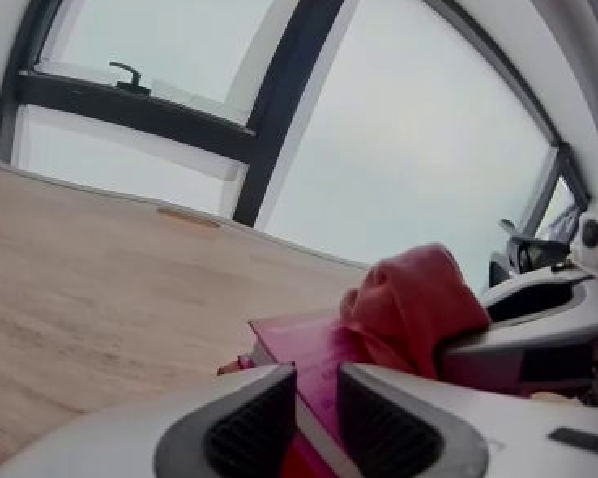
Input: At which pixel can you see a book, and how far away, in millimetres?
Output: [292, 336], 137 millimeters
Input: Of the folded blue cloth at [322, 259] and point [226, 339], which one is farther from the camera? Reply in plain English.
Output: I don't see any folded blue cloth in this image.
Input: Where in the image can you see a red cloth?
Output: [412, 308]
